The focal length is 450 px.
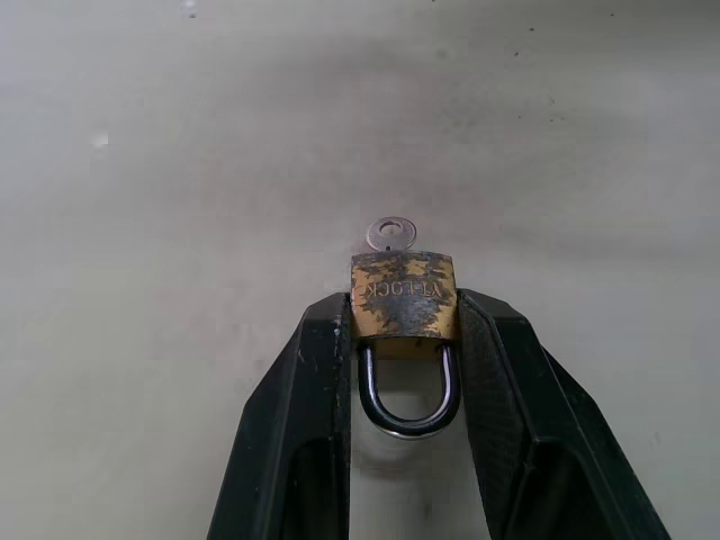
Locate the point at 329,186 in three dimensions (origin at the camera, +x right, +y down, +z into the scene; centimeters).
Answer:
(-0.8, -2.4, 12.3)

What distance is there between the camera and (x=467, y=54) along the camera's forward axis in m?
0.158

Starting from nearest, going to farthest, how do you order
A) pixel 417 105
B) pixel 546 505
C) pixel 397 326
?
pixel 546 505 < pixel 397 326 < pixel 417 105

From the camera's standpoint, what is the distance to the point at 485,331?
0.076 meters

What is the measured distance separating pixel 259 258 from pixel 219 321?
0.061ft

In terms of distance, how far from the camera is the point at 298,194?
0.121 meters

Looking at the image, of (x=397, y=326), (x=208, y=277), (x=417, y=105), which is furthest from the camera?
(x=417, y=105)

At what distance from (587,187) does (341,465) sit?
103 mm

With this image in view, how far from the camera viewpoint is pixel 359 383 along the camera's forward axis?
0.088 m

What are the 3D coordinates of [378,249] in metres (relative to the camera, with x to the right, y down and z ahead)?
(0.005, -0.006, 0.112)

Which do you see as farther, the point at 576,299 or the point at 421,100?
the point at 421,100

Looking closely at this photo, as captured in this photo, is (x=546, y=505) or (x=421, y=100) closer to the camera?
(x=546, y=505)

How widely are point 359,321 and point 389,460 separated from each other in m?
0.029

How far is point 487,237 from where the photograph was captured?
11.4cm

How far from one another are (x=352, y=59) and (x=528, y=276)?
100 mm

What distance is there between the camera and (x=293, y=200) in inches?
4.73

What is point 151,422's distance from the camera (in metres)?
0.090

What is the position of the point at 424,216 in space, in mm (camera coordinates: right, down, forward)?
(17, -15, 118)

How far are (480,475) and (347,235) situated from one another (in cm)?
6.4

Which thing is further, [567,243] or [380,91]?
[380,91]

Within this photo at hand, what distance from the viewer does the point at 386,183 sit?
124 millimetres

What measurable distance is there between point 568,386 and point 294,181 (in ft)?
0.285

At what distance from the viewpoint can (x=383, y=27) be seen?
167 millimetres
